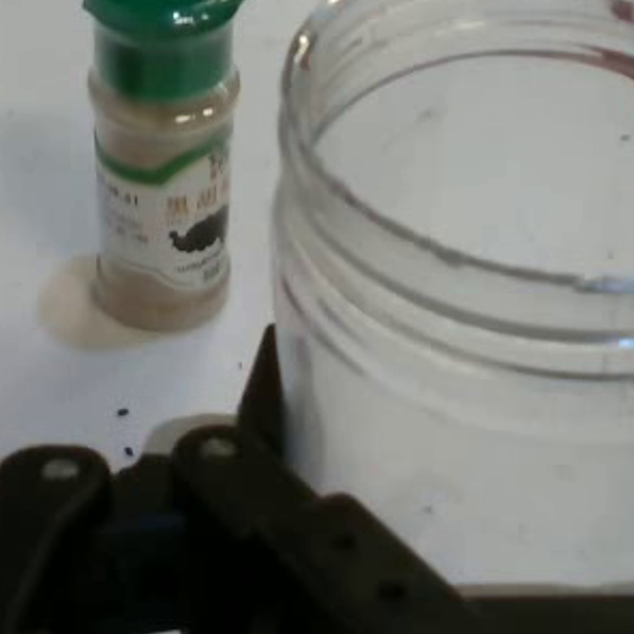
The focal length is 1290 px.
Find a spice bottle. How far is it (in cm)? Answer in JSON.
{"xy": [163, 5], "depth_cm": 29.1}
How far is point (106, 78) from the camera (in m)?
0.31
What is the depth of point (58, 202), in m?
0.40
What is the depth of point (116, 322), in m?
0.36
